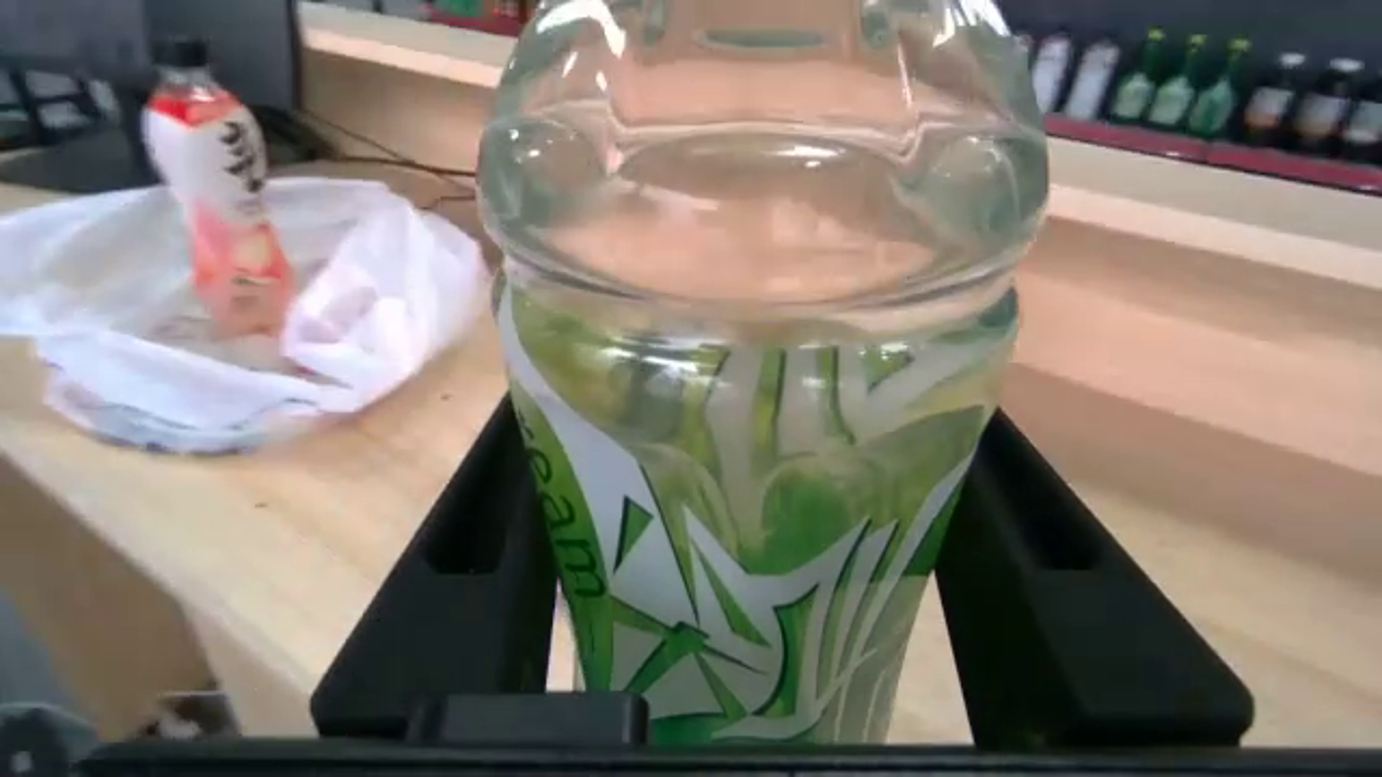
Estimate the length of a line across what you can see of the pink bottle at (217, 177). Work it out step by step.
Physical size ~ 20.0 cm
Edges: (173, 49), (270, 332)
Size in the image = sqrt((270 - 173)**2 + (332 - 49)**2) = 299 px
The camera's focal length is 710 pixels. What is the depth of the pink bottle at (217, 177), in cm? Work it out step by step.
Distance from the camera = focal length * physical size / size in the image = 710 * 20.0 / 299 = 47.5 cm
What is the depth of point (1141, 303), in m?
0.485
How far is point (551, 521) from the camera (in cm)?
9.1
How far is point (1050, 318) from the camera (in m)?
0.525
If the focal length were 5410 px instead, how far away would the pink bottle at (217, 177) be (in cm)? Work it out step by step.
Distance from the camera = focal length * physical size / size in the image = 5410 * 20.0 / 299 = 361.9 cm
